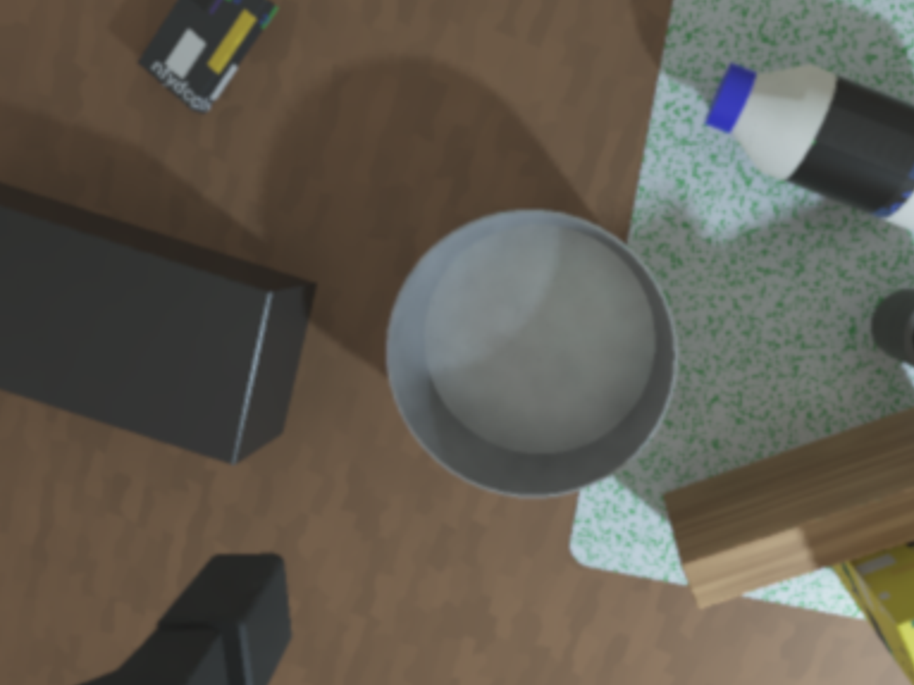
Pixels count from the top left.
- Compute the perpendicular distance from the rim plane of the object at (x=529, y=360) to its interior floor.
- 5 cm
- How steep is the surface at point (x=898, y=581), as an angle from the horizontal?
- 90°
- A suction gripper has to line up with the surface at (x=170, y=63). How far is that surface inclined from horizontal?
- 0°
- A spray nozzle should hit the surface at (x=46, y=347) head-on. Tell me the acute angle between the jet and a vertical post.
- 0°
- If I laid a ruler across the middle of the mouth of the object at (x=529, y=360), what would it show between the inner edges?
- 14 cm
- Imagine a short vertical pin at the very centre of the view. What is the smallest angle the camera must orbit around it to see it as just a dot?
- 14°
